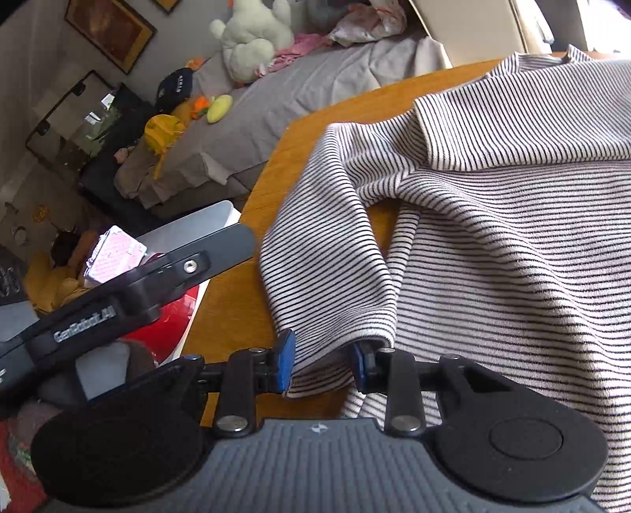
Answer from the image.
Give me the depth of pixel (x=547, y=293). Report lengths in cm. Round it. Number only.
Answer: 10
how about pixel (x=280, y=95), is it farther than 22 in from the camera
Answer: Yes
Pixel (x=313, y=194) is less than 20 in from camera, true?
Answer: Yes
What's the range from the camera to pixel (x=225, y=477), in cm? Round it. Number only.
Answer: 4
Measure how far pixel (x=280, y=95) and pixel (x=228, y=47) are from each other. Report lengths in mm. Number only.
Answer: 729
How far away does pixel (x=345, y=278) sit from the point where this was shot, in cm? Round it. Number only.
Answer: 17
